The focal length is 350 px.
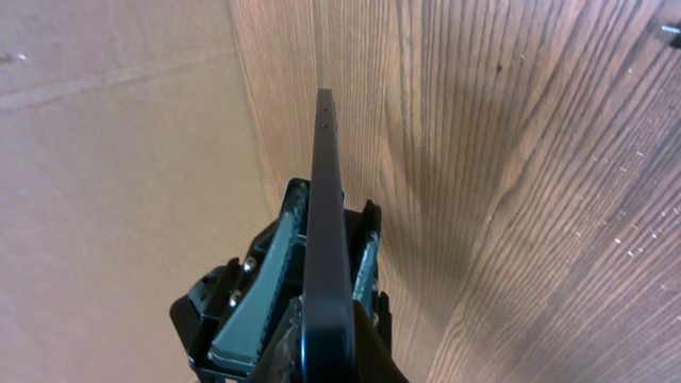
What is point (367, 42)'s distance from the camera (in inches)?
11.80

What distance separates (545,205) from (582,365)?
16.3cm

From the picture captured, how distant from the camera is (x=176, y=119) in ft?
1.48

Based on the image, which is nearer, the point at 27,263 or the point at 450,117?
the point at 450,117

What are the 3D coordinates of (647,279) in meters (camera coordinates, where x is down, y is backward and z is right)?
(0.060, -0.229, 0.207)

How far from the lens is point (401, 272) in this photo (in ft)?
1.42

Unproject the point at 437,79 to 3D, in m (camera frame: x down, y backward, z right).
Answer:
(-0.087, -0.269, 0.078)

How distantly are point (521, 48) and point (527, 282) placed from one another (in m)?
0.20

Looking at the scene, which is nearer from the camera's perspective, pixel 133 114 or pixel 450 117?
pixel 450 117

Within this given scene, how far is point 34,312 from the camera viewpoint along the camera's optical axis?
433 millimetres

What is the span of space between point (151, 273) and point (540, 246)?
1.724 feet

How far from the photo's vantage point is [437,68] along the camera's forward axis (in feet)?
0.87

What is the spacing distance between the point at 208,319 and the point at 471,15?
0.24m

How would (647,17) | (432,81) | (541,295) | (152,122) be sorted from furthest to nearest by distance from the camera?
(152,122)
(541,295)
(432,81)
(647,17)

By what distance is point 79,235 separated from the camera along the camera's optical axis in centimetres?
42.9

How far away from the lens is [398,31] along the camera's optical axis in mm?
274

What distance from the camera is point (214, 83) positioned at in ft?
1.52
